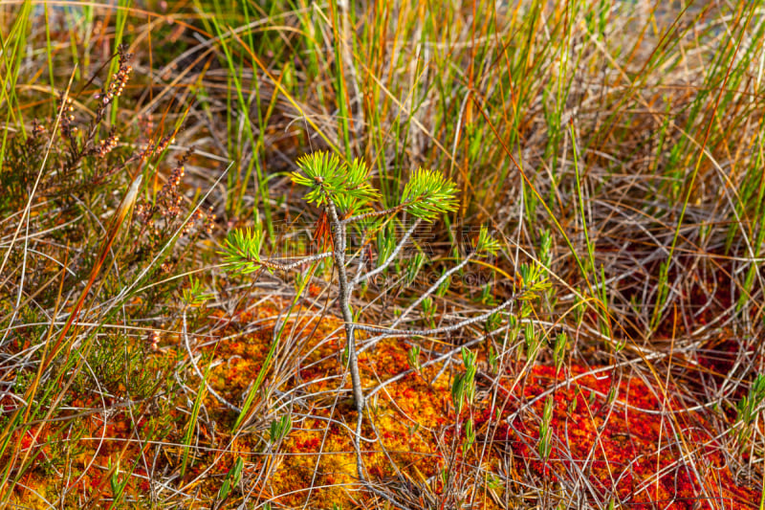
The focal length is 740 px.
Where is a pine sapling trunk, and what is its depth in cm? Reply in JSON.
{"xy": [348, 329], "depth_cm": 62.3}
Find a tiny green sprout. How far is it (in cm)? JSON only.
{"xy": [546, 430], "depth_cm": 61.7}
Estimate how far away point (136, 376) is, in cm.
63.8
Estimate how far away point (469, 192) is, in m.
0.898
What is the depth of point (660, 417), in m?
0.727
